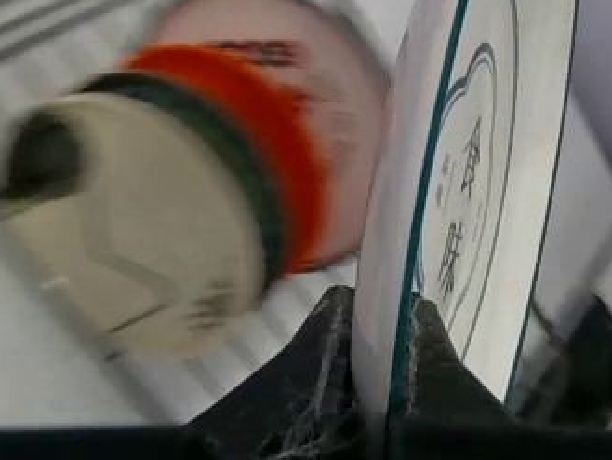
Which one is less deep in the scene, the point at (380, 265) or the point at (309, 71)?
The point at (380, 265).

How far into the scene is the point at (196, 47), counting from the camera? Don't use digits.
Thirty-eight centimetres.

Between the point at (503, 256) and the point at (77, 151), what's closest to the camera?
The point at (503, 256).

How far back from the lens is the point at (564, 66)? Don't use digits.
Twenty centimetres.

